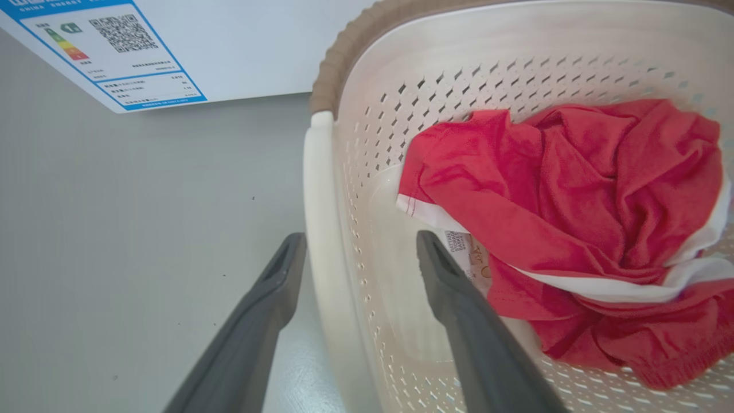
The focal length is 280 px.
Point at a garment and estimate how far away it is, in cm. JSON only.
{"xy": [587, 190], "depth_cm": 19.5}
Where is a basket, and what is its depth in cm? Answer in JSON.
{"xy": [434, 59], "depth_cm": 16.5}
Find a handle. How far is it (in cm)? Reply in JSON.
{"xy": [222, 388], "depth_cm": 5.7}
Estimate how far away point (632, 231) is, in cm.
18.1
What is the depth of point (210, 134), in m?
0.262
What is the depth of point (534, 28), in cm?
15.9
